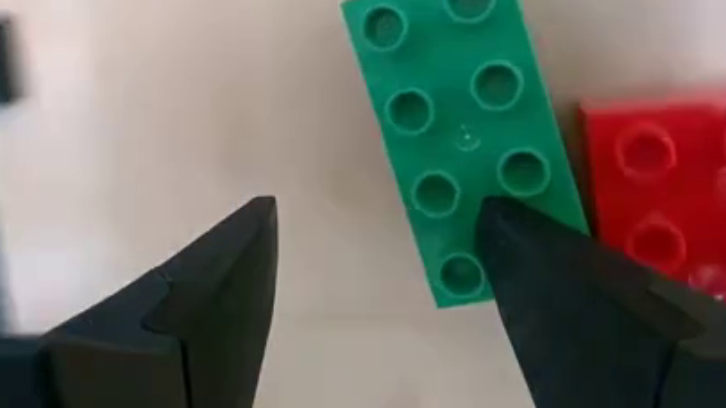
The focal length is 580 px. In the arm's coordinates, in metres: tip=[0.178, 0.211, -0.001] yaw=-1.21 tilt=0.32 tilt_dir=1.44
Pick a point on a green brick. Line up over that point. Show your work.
Green brick: pixel (467, 126)
Spot straight below the gripper: (384, 216)
Gap right in the picture ~ 0.015 m
Gap up in the picture ~ 0.020 m
Picture right, in the arm's axes = (cos(yaw), sin(yaw)) = (cos(-1.21), sin(-1.21)) = (0.353, -0.936)
Picture up, in the arm's axes = (-sin(yaw), cos(yaw)) = (0.936, 0.353)
Move = gap right * picture right + gap up * picture up = 0.015 * (0.353, -0.936) + 0.020 * (0.936, 0.353) = (0.024, -0.007) m
New position = tip + move = (0.178, 0.211) + (0.024, -0.007) = (0.202, 0.204) m
Length of the move = sqrt(0.024**2 + (-0.007)**2) = 0.025 m
Already lined up (within 0.02 m)? 0.025 >= 0.02, so no
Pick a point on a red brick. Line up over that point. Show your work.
Red brick: pixel (709, 210)
Spot straight below the gripper: (384, 216)
Gap right in the picture ~ 0.053 m
Gap up in the picture ~ 0.008 m
Picture right, in the arm's axes = (cos(yaw), sin(yaw)) = (cos(-1.21), sin(-1.21)) = (0.353, -0.936)
Picture up, in the arm's axes = (-sin(yaw), cos(yaw)) = (0.936, 0.353)
Move = gap right * picture right + gap up * picture up = 0.053 * (0.353, -0.936) + 0.008 * (0.936, 0.353) = (0.026, -0.047) m
New position = tip + move = (0.178, 0.211) + (0.026, -0.047) = (0.204, 0.164) m
Length of the move = sqrt(0.026**2 + (-0.047)**2) = 0.054 m
Already lined up (within 0.02 m)? 0.054 >= 0.02, so no
